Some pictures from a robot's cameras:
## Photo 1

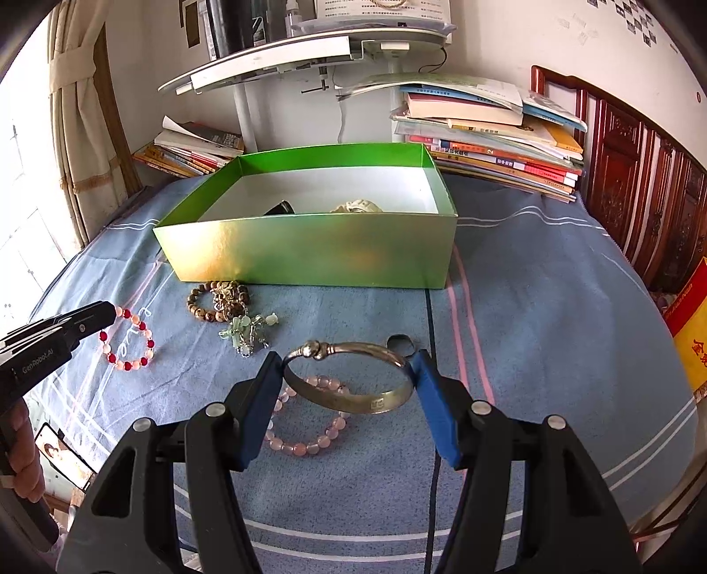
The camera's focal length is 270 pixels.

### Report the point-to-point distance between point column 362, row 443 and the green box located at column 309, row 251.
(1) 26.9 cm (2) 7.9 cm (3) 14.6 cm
(3) 14.6 cm

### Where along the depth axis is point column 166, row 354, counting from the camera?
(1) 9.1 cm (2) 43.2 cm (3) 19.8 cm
(3) 19.8 cm

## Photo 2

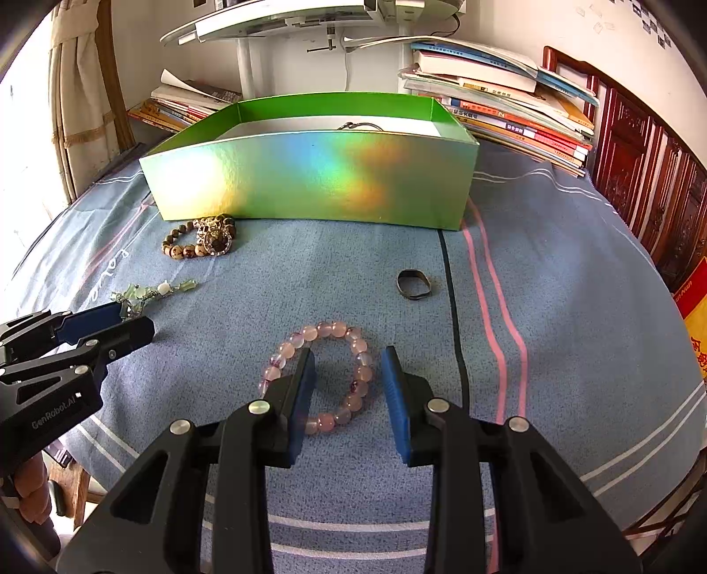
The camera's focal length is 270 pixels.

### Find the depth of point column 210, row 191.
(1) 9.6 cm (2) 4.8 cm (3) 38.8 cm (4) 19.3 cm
(4) 19.3 cm

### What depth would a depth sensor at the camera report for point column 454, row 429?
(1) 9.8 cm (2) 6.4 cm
(2) 6.4 cm

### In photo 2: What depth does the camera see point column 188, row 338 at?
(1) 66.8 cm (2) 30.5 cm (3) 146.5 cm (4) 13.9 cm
(4) 13.9 cm

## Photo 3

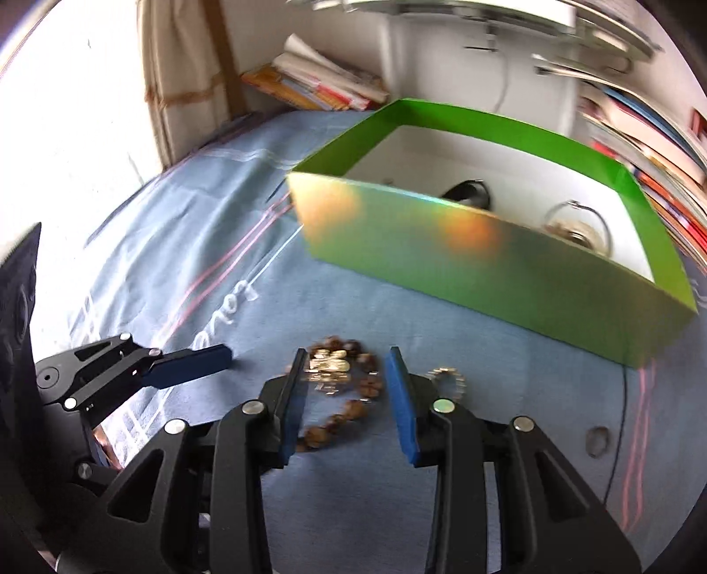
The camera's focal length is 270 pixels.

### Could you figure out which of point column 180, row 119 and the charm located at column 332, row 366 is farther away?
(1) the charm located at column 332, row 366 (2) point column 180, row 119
(2) point column 180, row 119

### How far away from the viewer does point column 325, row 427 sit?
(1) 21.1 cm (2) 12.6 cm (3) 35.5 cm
(2) 12.6 cm

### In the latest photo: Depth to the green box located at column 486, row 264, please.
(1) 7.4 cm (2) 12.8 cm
(2) 12.8 cm

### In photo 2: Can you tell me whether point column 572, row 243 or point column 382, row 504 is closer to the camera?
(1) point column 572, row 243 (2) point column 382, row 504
(2) point column 382, row 504

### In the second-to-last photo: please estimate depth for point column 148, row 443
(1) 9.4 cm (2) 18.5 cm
(1) 9.4 cm

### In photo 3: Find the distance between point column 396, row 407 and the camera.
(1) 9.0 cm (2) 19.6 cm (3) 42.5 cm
(1) 9.0 cm

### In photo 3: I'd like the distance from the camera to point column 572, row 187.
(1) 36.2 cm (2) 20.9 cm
(2) 20.9 cm

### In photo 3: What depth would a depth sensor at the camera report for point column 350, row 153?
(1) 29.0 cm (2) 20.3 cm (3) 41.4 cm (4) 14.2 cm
(2) 20.3 cm

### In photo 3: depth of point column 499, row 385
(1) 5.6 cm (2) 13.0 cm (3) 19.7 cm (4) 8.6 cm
(2) 13.0 cm

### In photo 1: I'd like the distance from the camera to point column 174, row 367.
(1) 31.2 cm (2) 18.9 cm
(2) 18.9 cm

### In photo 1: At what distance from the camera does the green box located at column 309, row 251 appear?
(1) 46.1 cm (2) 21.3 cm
(2) 21.3 cm

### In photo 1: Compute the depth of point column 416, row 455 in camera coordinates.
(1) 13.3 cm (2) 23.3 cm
(1) 13.3 cm

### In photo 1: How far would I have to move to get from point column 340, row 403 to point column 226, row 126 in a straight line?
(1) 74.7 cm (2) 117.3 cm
(1) 74.7 cm

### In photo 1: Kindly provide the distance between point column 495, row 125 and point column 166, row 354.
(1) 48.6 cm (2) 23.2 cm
(1) 48.6 cm

